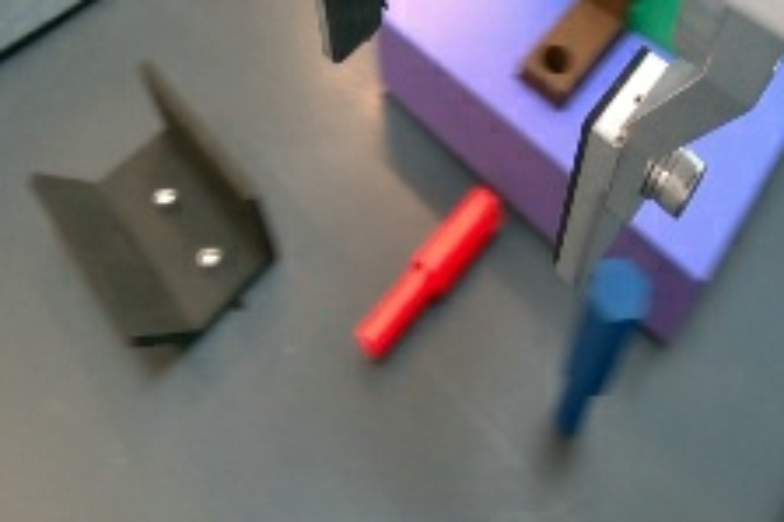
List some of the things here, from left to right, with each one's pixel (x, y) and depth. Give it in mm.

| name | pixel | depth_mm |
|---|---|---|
| black metal bracket | [173, 236] | 336 |
| red plastic peg | [435, 268] | 304 |

